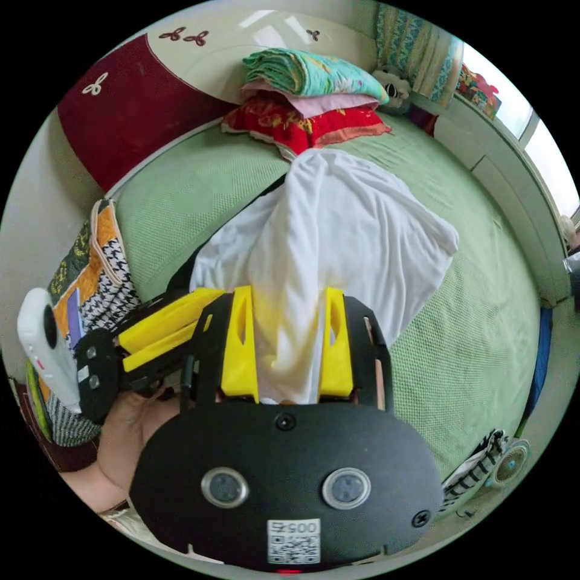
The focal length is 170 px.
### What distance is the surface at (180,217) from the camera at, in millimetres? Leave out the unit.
322

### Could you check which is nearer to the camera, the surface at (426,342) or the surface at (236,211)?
surface at (426,342)

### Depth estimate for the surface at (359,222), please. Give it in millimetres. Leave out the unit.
183

